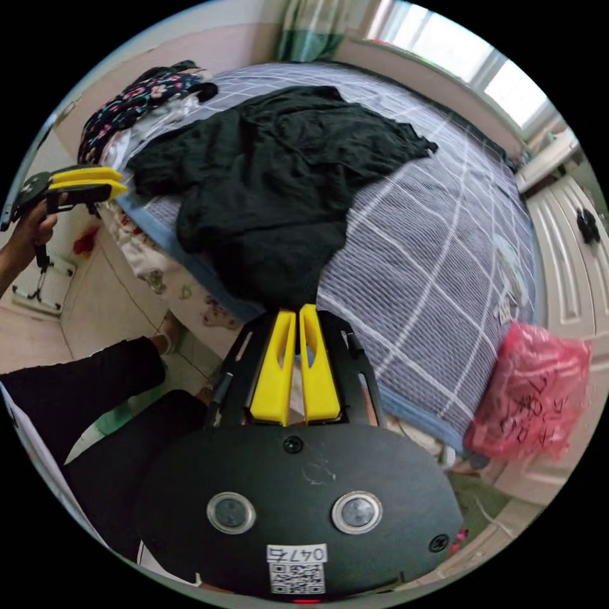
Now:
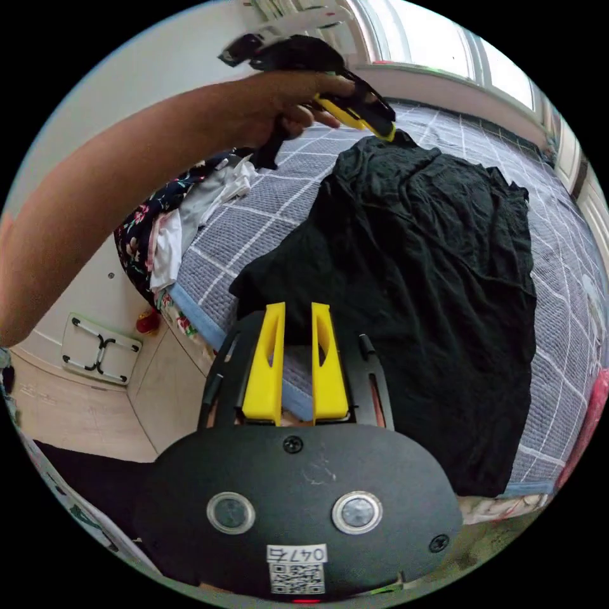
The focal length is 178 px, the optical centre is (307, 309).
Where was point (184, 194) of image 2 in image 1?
[138, 117]
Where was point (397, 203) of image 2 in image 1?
[268, 122]
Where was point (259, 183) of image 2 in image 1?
[195, 112]
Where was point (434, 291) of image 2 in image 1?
[262, 165]
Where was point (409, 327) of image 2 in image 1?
[231, 181]
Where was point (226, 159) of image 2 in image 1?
[178, 93]
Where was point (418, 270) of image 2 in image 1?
[256, 154]
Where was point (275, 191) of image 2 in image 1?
[201, 118]
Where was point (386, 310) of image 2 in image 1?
[221, 173]
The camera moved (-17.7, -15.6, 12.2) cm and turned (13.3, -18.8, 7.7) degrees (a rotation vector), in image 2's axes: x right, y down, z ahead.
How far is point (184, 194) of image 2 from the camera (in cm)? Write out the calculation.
Same point in image 1: (138, 117)
Lens distortion: too large to triangulate
Depth by eye ≈ 34.6 cm
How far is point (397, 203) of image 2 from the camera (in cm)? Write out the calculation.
Same point in image 1: (268, 122)
Lens distortion: too large to triangulate
Depth by eye ≈ 23.7 cm
